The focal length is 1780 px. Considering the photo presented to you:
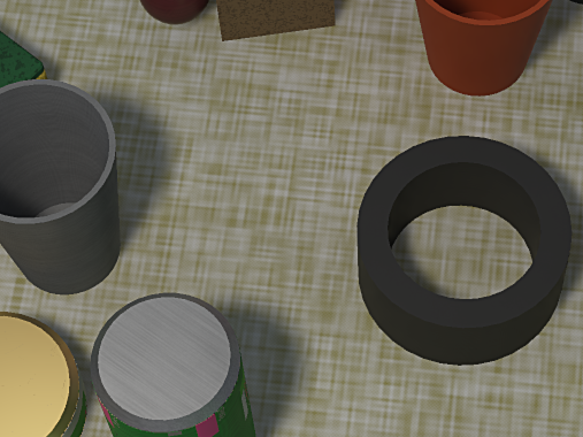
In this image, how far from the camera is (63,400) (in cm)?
86.5

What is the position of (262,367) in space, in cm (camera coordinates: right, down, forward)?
(-1.5, 7.6, 90.6)

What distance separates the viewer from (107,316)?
92.3 centimetres

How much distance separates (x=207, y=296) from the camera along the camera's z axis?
92.5cm

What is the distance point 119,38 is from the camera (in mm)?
999

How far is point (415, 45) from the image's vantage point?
989 millimetres

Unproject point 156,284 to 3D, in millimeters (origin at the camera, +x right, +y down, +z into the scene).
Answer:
(-70, 34, 930)

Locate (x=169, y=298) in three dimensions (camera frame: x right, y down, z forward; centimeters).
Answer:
(-5.4, 3.5, 79.1)

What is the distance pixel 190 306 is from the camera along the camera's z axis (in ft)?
2.589

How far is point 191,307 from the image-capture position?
78.9 centimetres

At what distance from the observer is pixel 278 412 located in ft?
2.935

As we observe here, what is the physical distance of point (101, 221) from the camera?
869 mm
